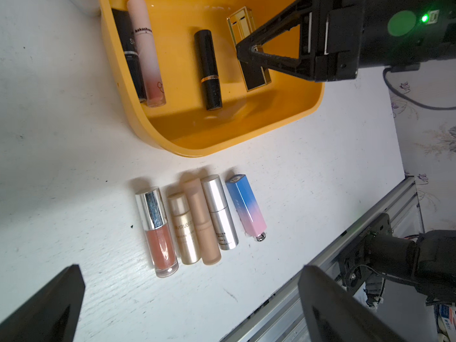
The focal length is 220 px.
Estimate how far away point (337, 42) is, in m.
0.157
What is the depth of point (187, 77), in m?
0.238
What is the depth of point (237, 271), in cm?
26.0
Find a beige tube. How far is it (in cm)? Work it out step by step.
Pixel: (193, 188)
Opposite edges: (190, 180), (213, 263)
Size in the image = √((213 − 190)² + (263 − 180)²) = 86 px
Physical size ≈ 8.3 cm
Depth = focal length × physical size ÷ size in the image = 220 × 8.3 ÷ 86 = 21.2 cm
